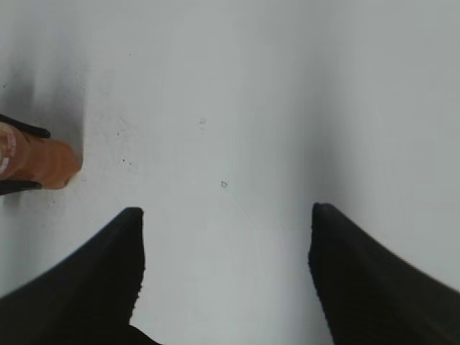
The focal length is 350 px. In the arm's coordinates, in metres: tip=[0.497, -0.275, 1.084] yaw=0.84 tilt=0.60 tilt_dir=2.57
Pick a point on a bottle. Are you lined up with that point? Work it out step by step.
Bottle: pixel (44, 161)
Spot straight below the gripper: (249, 221)
Offset right in the picture ≈ -0.217 m
Offset up in the picture ≈ 0.066 m
Picture right, in the arm's axes = (cos(yaw), sin(yaw)) = (cos(0.84), sin(0.84)) = (0.667, 0.745)
Picture up, in the arm's axes = (-sin(yaw), cos(yaw)) = (-0.745, 0.667)
Move = offset right × picture right + offset up × picture up = -0.217 × (0.667, 0.745) + 0.066 × (-0.745, 0.667) = (-0.194, -0.118) m
Goal = tip + move = (0.497, -0.275) + (-0.194, -0.118) = (0.303, -0.393) m
Distance to move = √((-0.194)² + (-0.118)²) = 0.227 m
Lined up (within 0.02 m)? 0.227 ≥ 0.02, so no
